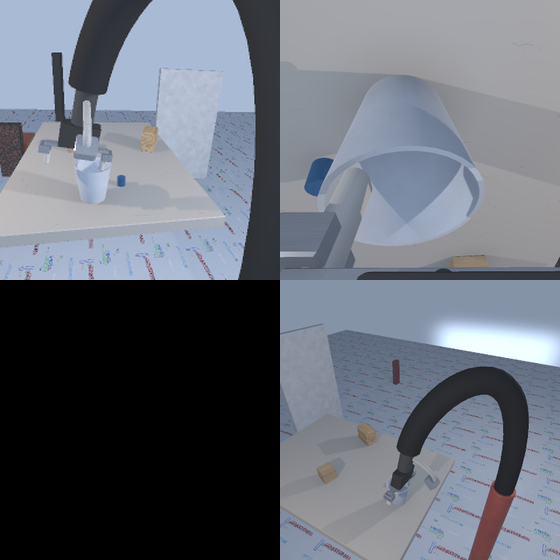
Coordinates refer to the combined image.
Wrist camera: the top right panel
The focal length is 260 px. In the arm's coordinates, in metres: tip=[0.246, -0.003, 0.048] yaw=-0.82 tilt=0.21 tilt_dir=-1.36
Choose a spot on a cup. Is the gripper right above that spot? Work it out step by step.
Cup: at (407, 179)
Where the gripper would land: (451, 74)
Gap right in the image ≈ -0.042 m
Gap up in the image ≈ -0.058 m
Image right, in the arm's axes = (cos(yaw), sin(yaw)) = (cos(-0.82), sin(-0.82)) = (0.682, -0.731)
Image up, in the arm's axes = (-sin(yaw), cos(yaw)) = (0.731, 0.682)
Move = gap right · image right + gap up · image up = -0.042 · (0.682, -0.731) + (-0.058) · (0.731, 0.682) = (-0.071, -0.009) m
New position = tip + move = (0.246, -0.003) + (-0.071, -0.009) = (0.175, -0.012) m
Distance to move = √((-0.071)² + (-0.009)²) = 0.072 m
Lined up (within 0.02 m)? 0.072 ≥ 0.02, so no
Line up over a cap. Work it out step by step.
Cap: at (317, 175)
Where the gripper would land: (451, 74)
Gap right in the image ≈ -0.112 m
Gap up in the image ≈ -0.065 m
Image right, in the arm's axes = (cos(yaw), sin(yaw)) = (cos(-0.82), sin(-0.82)) = (0.682, -0.731)
Image up, in the arm's axes = (-sin(yaw), cos(yaw)) = (0.731, 0.682)
Move = gap right · image right + gap up · image up = -0.112 · (0.682, -0.731) + (-0.065) · (0.731, 0.682) = (-0.124, 0.038) m
New position = tip + move = (0.246, -0.003) + (-0.124, 0.038) = (0.122, 0.035) m
Distance to move = √((-0.124)² + 0.038²) = 0.130 m
Lined up to begin with (within 0.02 m)? 0.130 ≥ 0.02, so no
